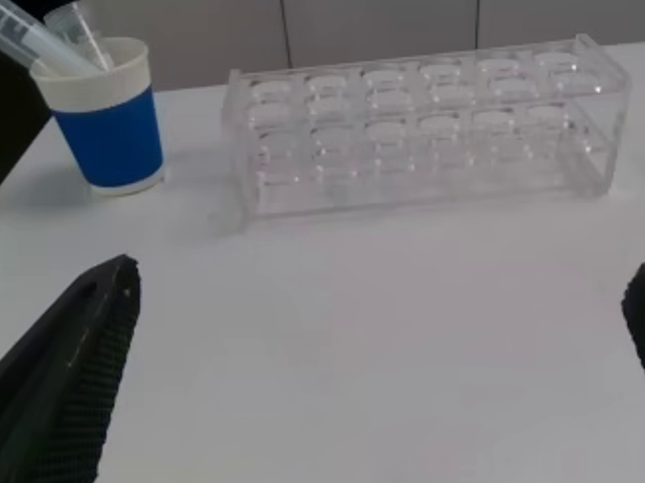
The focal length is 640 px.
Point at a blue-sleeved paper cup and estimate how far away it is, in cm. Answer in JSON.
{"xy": [103, 105], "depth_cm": 41.5}
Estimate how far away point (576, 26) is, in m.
1.187
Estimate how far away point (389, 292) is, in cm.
35.2
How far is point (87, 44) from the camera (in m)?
0.443
